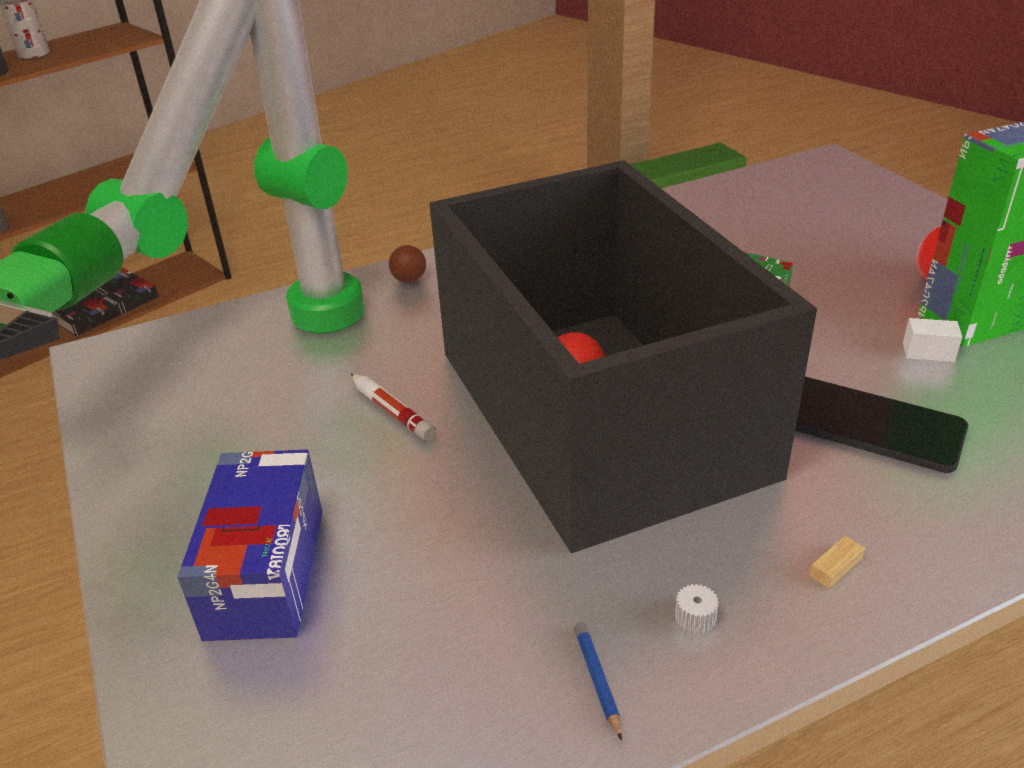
**Question:** What's the distance from my viewpoint to the block seen at (836, 561)?
**Answer:** 696 mm

**Question:** What's the distance from my viewpoint to the ball seen at (407, 264)?
**Answer:** 1045 mm

**Question:** What's the distance from my viewpoint to the point at (948, 210)?
**Answer:** 901 mm

**Question:** What's the distance from my viewpoint to the point at (661, 130)?
**Answer:** 3198 mm

